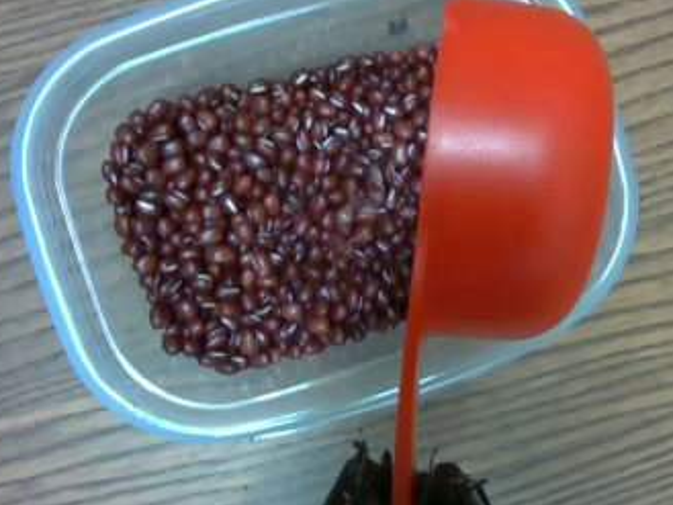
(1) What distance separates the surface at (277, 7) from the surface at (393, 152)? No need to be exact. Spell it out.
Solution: Six centimetres
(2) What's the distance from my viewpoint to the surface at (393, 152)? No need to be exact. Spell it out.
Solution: Twenty-one centimetres
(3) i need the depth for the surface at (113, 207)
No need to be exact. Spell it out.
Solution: Twenty-one centimetres
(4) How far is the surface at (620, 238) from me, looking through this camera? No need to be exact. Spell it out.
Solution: Seventeen centimetres
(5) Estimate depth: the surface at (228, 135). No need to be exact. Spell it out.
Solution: Twenty-one centimetres
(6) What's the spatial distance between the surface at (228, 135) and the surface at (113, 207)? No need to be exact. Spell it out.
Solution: Four centimetres
